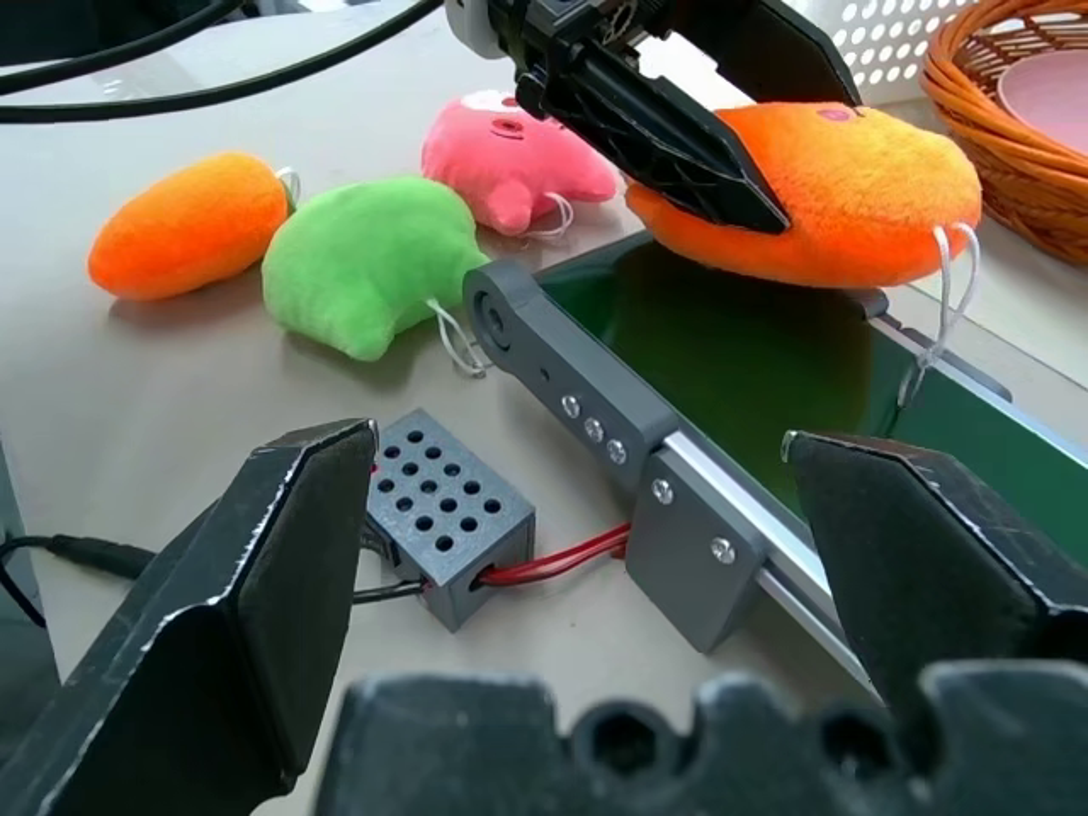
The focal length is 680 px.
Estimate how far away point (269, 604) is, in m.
0.062
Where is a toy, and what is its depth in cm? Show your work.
Location: (515, 165)
Opposite edges: (445, 107), (571, 216)
Span in the image = sqrt((571 - 445)^2 + (216 - 107)^2) = 167 px
Actual span: about 8.7 cm
Distance = focal length * actual span / span in the image = 680 * 8.7 / 167 = 35.4 cm
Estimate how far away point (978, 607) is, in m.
0.063
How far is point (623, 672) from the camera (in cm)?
20.4
